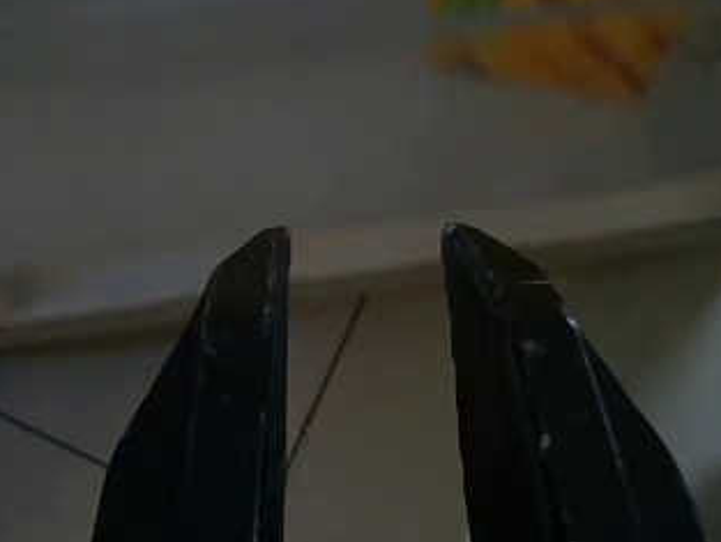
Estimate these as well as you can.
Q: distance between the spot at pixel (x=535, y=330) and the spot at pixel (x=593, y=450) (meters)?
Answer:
0.013 m
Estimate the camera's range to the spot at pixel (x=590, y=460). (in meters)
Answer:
0.075 m
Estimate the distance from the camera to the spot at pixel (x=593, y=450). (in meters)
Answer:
0.076 m
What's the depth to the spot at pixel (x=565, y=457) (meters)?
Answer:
0.075 m
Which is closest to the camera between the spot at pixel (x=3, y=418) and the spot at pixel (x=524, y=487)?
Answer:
the spot at pixel (x=524, y=487)
